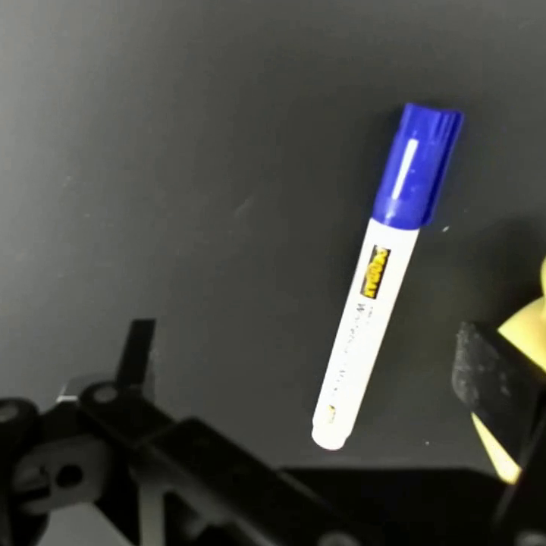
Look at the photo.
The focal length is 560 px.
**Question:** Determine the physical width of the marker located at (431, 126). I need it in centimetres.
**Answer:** 1.6 centimetres

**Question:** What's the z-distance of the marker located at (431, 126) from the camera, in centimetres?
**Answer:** 16.4 centimetres

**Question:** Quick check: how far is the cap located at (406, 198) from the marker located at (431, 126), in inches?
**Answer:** 0.9 inches

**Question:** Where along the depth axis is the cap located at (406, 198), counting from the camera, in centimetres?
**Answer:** 17.3 centimetres

